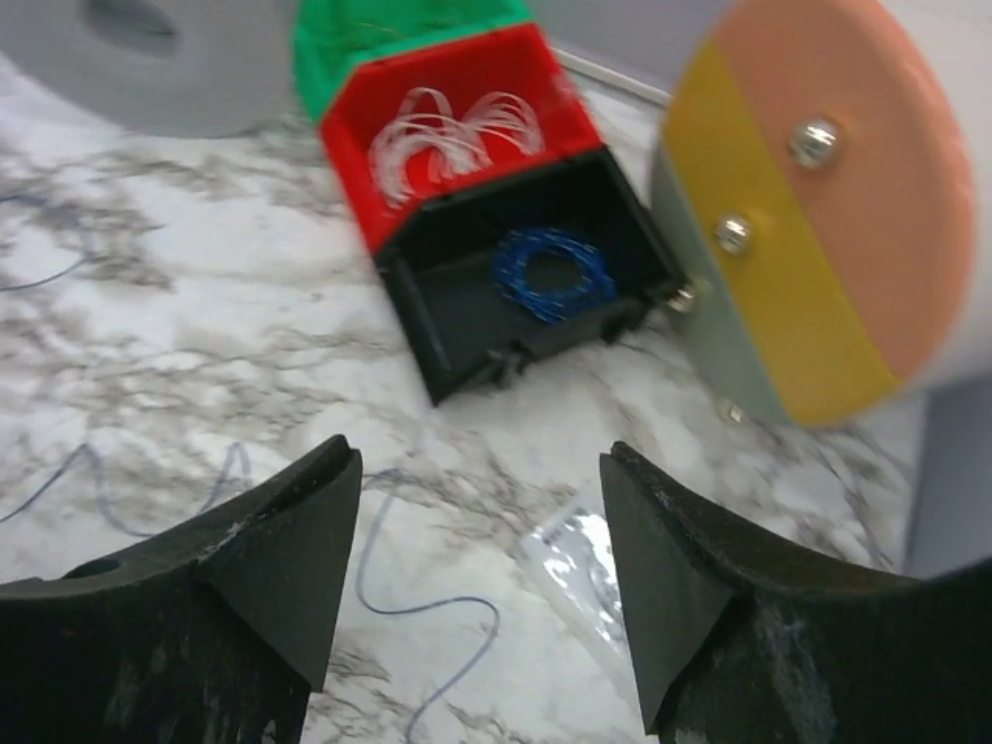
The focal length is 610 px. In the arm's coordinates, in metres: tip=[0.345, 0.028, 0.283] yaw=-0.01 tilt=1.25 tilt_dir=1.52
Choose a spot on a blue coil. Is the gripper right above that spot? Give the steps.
Blue coil: at (552, 306)
Where the gripper would land: (450, 556)
Offset right in the image ≈ 0.072 m
Offset up in the image ≈ 0.176 m
Image right, in the arm's axes = (cos(yaw), sin(yaw)) = (cos(-0.01), sin(-0.01)) = (1.000, -0.010)
Image up, in the arm's axes = (-sin(yaw), cos(yaw)) = (0.010, 1.000)
Move = offset right × image right + offset up × image up = 0.072 × (1.000, -0.010) + 0.176 × (0.010, 1.000) = (0.074, 0.175) m
Target = tip + move = (0.345, 0.028) + (0.074, 0.175) = (0.419, 0.203) m
Length of the move = √(0.074² + 0.175²) = 0.190 m
Lined up (within 0.02 m)? 0.190 ≥ 0.02, so no
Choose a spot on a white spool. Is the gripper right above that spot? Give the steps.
White spool: at (174, 68)
Where the gripper would land: (450, 556)
Offset right in the image ≈ -0.201 m
Offset up in the image ≈ 0.322 m
Image right, in the arm's axes = (cos(yaw), sin(yaw)) = (cos(-0.01), sin(-0.01)) = (1.000, -0.010)
Image up, in the arm's axes = (-sin(yaw), cos(yaw)) = (0.010, 1.000)
Move = offset right × image right + offset up × image up = -0.201 × (1.000, -0.010) + 0.322 × (0.010, 1.000) = (-0.198, 0.324) m
Target = tip + move = (0.345, 0.028) + (-0.198, 0.324) = (0.147, 0.352) m
Length of the move = √((-0.198)² + 0.324²) = 0.380 m
Lined up (within 0.02 m)? 0.380 ≥ 0.02, so no
